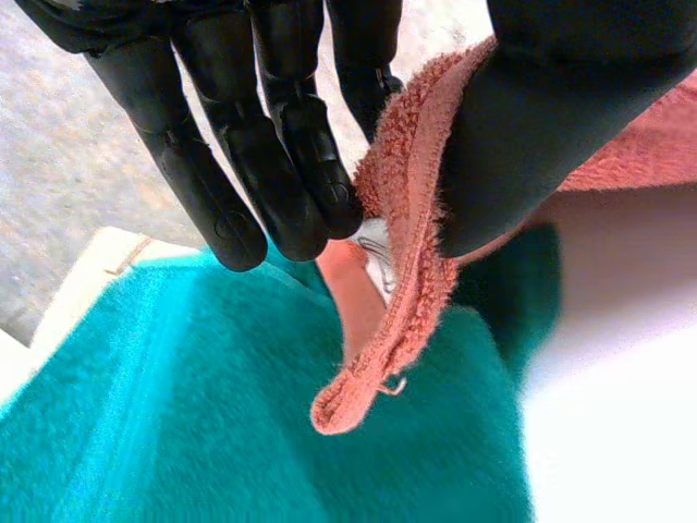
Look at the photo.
Could you work out the distance between pixel [119, 112] and pixel [37, 209]?
[A] 7.9 cm [B] 15.7 cm [C] 11.2 cm
Answer: [B]
Depth reading at pixel [119, 112]?
[A] 14.0 cm [B] 27.2 cm [C] 52.9 cm
Answer: [C]
I'm wondering how far pixel [72, 220] is from pixel [536, 394].
[A] 32.8 cm [B] 56.8 cm [C] 98.4 cm [D] 19.0 cm
Answer: [B]
How far is pixel [452, 22] to pixel [89, 223]?
[A] 197.7 cm [B] 60.9 cm [C] 90.2 cm [D] 133.5 cm
Answer: [B]
Work out how far pixel [452, 22] is from the camera's viewpoint.
[A] 121.9 cm [B] 66.8 cm [C] 36.6 cm
Answer: [B]
20 cm: is pixel [37, 209] farther than that from the camera?
[A] Yes [B] No
Answer: [A]
When you look at this picture and think about how far things are from the camera, which would you say is nearer, pixel [132, 174] or pixel [536, 394]?
[A] pixel [132, 174] [B] pixel [536, 394]
Answer: [B]
